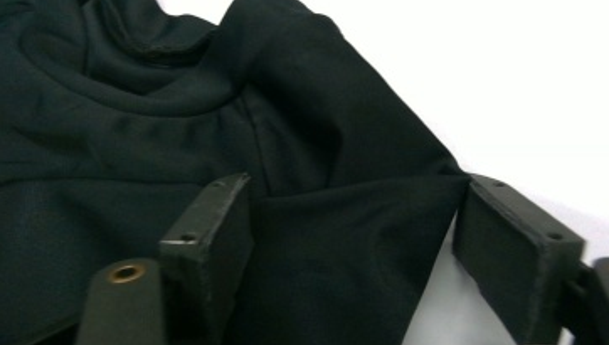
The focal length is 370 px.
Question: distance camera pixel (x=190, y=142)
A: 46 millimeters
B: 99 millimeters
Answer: B

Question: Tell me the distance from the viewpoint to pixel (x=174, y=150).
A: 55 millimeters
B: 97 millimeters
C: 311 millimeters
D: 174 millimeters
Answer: B

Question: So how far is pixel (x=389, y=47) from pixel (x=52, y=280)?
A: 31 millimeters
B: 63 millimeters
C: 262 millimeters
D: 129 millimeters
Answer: D

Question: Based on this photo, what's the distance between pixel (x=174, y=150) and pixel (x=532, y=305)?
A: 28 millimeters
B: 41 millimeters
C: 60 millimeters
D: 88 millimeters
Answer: D

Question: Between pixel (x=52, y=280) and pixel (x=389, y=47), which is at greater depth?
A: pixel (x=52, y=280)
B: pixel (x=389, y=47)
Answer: B

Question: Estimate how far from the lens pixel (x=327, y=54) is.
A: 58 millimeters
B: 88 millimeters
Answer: B

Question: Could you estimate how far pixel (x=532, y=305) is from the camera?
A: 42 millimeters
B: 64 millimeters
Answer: B

